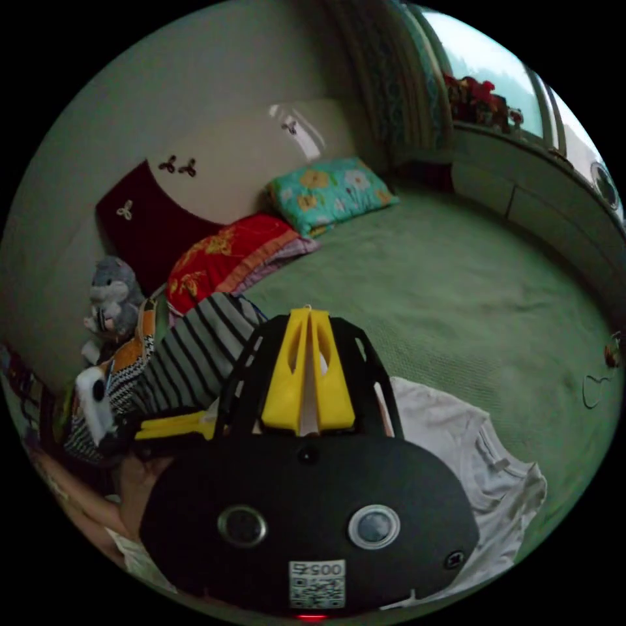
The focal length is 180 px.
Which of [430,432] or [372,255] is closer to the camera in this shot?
[430,432]

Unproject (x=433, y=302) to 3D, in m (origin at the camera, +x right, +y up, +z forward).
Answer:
(0.343, 0.043, 0.467)

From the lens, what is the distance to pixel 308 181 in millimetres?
815

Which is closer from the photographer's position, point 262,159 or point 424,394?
point 424,394

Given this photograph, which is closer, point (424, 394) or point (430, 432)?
point (430, 432)

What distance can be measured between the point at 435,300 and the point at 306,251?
1.772 feet

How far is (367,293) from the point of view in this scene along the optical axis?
0.549 meters

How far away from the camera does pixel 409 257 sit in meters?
0.614

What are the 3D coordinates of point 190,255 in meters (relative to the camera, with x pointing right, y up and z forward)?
(-0.608, 0.295, 0.733)

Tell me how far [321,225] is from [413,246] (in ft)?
1.430

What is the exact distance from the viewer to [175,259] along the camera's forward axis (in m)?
0.843

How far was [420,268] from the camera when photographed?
1.845 ft

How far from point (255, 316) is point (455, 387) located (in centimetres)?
49.1

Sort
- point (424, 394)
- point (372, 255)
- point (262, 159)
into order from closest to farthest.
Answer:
point (424, 394), point (372, 255), point (262, 159)

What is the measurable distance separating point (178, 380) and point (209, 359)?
4.29 inches

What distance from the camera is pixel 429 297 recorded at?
48.3 centimetres

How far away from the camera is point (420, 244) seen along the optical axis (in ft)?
2.130

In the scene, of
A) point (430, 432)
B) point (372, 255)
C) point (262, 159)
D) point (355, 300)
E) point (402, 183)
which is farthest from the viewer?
point (402, 183)

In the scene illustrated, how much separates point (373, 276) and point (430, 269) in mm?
206

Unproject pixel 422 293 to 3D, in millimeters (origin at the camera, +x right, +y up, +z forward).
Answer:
(325, 71, 496)

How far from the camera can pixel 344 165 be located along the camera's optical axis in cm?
87.8

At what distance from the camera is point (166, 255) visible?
80.0 cm

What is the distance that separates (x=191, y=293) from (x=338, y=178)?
3.105 feet
